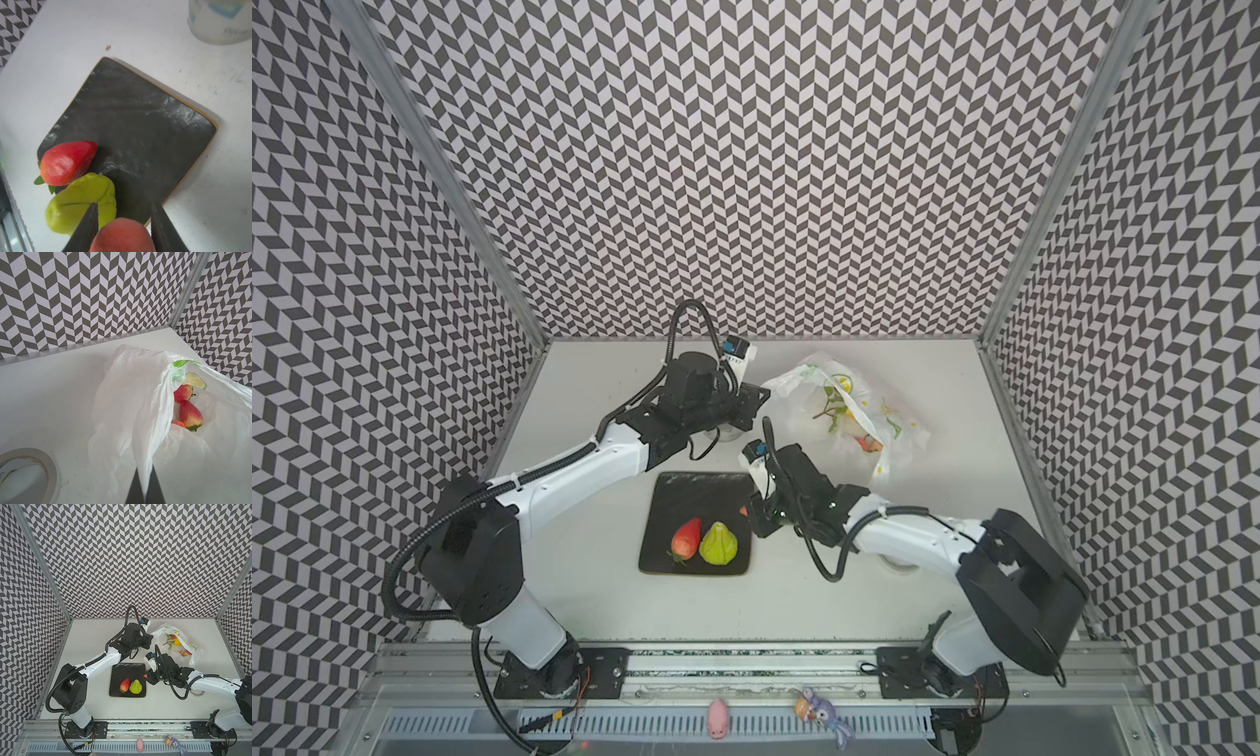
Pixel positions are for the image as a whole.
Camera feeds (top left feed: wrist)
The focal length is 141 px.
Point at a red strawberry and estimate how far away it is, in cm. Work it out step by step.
Location: (67, 162)
Endpoints: (40, 167), (91, 160)
Span in the image = sqrt((91 - 40)^2 + (167 - 160)^2) = 51 px
True span: about 6.4 cm
Distance from the camera = focal length * true span / span in the image = 141 * 6.4 / 51 = 17.7 cm
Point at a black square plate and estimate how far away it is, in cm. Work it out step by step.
Location: (144, 109)
Endpoints: (70, 102), (182, 181)
Span in the image = sqrt((182 - 70)^2 + (181 - 102)^2) = 137 px
True span: about 20.1 cm
Distance from the camera = focal length * true span / span in the image = 141 * 20.1 / 137 = 20.7 cm
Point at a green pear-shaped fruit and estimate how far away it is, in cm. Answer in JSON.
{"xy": [79, 202], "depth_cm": 13.5}
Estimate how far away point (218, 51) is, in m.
0.17
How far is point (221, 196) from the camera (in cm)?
14.1
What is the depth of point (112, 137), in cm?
19.9
